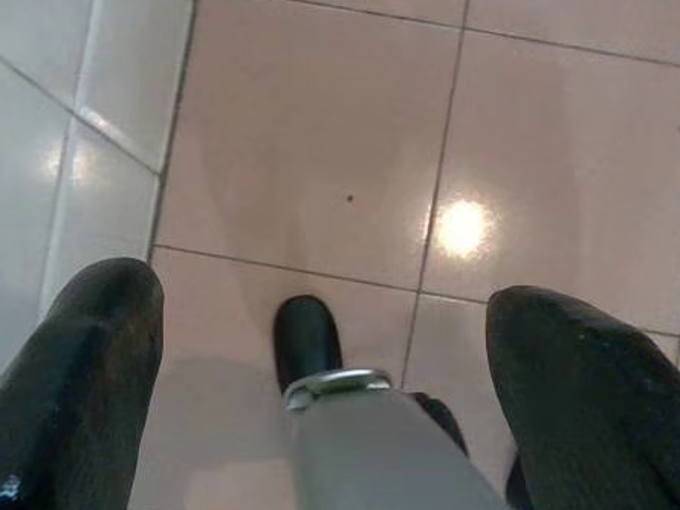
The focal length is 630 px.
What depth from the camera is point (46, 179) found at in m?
0.404

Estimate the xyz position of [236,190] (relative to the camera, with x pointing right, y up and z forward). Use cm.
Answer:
(-11.5, 7.2, 68.4)

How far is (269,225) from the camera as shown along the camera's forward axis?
2.255ft

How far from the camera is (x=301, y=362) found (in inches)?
26.15

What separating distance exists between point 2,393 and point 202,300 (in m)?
0.637

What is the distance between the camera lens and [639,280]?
71.2 centimetres

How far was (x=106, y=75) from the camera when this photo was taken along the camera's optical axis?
47.0cm

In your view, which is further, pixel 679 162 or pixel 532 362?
pixel 679 162

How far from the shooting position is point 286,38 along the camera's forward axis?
686mm

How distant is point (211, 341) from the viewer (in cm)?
68.8

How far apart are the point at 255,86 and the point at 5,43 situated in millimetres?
374

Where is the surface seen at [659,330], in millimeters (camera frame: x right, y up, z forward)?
(351, -84, 713)

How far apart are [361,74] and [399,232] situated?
0.181 metres

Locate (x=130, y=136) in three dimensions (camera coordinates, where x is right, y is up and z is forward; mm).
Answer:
(-188, 107, 545)

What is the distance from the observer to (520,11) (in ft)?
2.291

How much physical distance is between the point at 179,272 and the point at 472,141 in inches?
14.06

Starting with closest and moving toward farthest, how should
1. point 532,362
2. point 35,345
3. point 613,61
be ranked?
1. point 35,345
2. point 532,362
3. point 613,61

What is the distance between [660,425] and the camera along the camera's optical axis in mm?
66

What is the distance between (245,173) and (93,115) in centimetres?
23.9

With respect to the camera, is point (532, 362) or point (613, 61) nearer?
point (532, 362)

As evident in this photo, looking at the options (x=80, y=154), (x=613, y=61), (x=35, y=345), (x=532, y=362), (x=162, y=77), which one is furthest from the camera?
(x=613, y=61)

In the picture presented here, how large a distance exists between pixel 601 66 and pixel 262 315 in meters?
0.465
